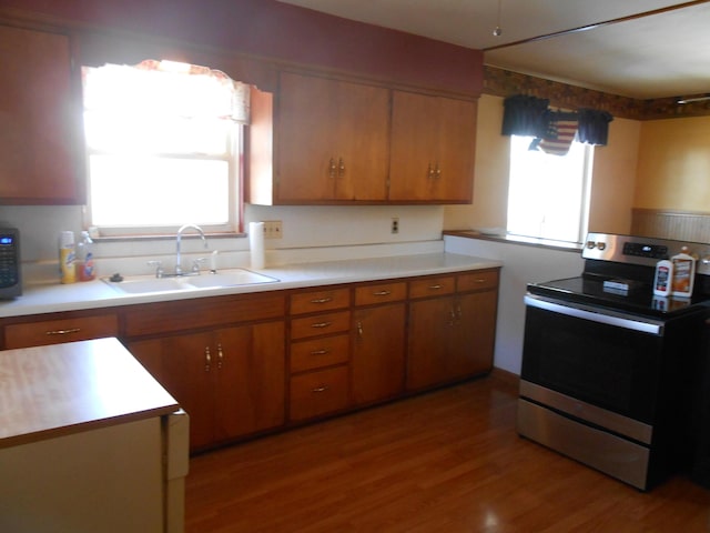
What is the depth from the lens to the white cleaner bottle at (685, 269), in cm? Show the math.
Edges: (683, 246), (683, 298)
Physical span parallel to the image plane ~ 25.6 cm
Span in the image = 298 - 246 = 52 px
Focal length ~ 560 px
Distance = focal length * physical span / span in the image = 560 * 25.6 / 52 = 275.7 cm
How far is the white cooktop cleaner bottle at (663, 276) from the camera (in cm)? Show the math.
Edges: (665, 259), (662, 297)
Physical span parallel to the image plane ~ 18.9 cm
Span in the image = sqrt((665 - 662)**2 + (297 - 259)**2) = 38 px
Distance = focal length * physical span / span in the image = 560 * 18.9 / 38 = 278.5 cm
